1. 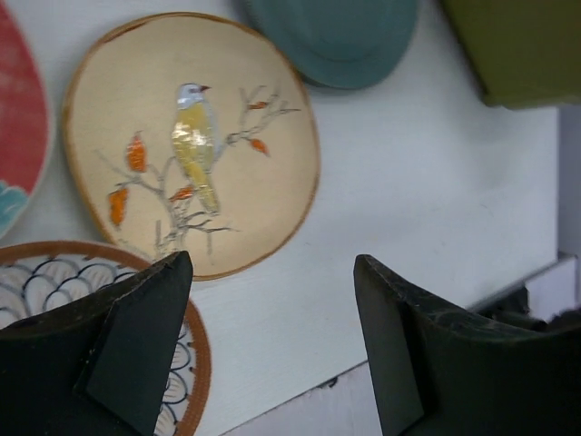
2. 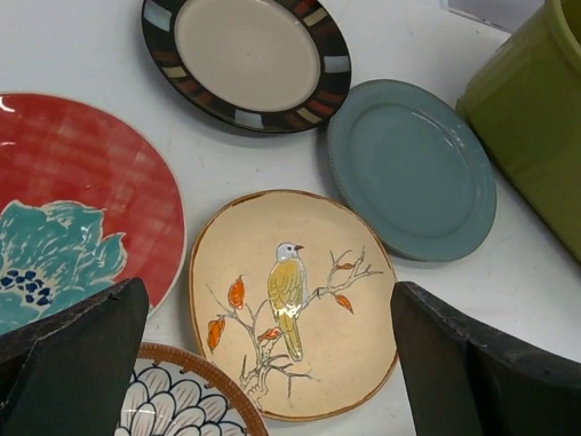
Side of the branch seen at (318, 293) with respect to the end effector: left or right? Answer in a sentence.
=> I'm going with right.
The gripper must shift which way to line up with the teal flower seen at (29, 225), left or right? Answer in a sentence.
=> That's left.
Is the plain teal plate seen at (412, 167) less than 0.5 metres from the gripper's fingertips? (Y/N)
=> Y
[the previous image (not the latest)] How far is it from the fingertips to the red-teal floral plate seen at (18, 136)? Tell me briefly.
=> My estimate: 0.180 metres.
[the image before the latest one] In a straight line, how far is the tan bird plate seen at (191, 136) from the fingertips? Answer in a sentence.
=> I estimate 0.167 metres.
